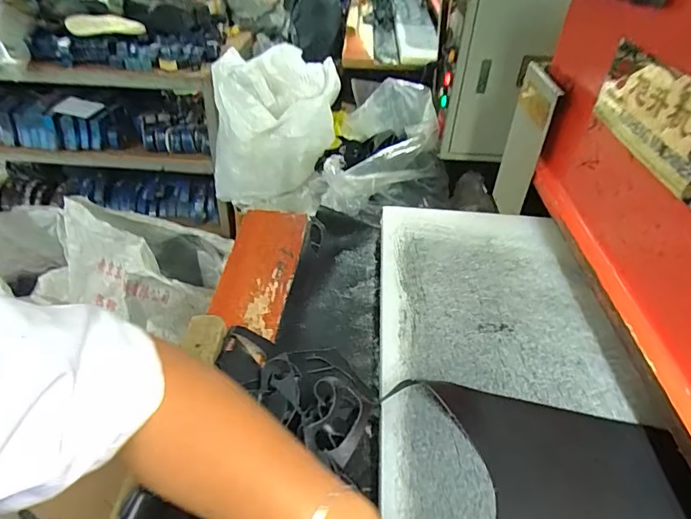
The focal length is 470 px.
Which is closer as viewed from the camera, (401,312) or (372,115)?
(401,312)

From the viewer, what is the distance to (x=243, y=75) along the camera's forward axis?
1.257m

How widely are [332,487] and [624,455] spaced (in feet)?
1.144

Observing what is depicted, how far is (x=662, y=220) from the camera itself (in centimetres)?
52.9

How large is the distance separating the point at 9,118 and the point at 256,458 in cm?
148.9

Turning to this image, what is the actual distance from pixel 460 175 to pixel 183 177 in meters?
0.940

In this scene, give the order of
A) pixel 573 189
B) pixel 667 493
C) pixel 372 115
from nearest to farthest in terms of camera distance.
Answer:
pixel 667 493, pixel 573 189, pixel 372 115

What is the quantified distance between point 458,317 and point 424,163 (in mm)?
723

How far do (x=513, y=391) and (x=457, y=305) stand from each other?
0.144m

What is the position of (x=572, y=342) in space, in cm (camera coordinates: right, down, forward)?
(29.3, 10.8, 60.5)

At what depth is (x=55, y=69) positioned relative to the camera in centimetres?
120.7

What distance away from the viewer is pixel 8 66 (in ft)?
3.889

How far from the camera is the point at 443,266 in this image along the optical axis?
70.8 centimetres

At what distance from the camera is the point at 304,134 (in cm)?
132.9

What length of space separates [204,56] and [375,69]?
52.7cm

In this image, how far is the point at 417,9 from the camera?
2.199 meters

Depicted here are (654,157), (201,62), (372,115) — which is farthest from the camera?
(372,115)

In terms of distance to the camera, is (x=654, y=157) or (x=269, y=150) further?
(x=269, y=150)

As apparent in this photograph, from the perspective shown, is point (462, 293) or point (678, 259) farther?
point (462, 293)

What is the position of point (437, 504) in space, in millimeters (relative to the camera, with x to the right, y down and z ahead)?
(86, 231, 442)

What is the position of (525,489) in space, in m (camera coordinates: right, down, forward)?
(0.184, 0.234, 0.477)

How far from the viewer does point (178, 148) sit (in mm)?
1429

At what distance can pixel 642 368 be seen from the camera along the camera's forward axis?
507 mm
